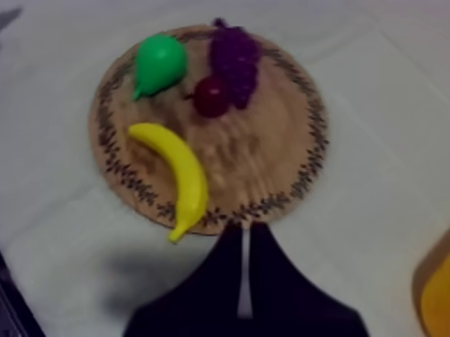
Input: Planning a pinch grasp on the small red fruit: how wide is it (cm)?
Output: 4.3 centimetres
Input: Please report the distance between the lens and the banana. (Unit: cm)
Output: 37.7 centimetres
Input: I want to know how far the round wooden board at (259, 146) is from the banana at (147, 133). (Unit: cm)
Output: 13.5 centimetres
